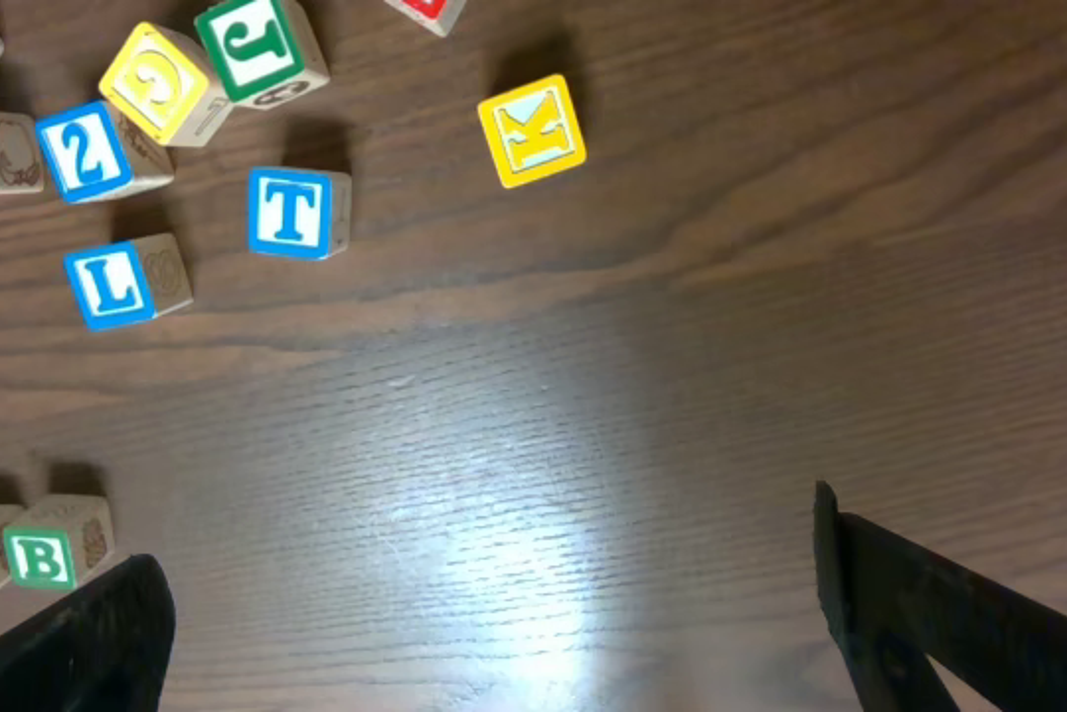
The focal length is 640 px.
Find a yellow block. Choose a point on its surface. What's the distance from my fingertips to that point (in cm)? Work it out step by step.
Where the fingertips would meet: pixel (470, 588), depth ~ 9.5 cm
Yellow block: pixel (155, 82), depth ~ 22.2 cm
Ahead = object depth - fingertip depth = 22.2 - 9.5 = 12.7 cm
Right of the fingertips ~ -11.0 cm
Down from the fingertips ~ -12.9 cm
Distance = sqrt(ahead**2 + right**2 + down**2) = sqrt(12.7**2 + (-11.0)**2 + (-12.9)**2) = 21.2 cm
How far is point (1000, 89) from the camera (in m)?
0.231
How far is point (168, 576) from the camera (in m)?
0.317
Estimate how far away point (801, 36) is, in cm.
23.1
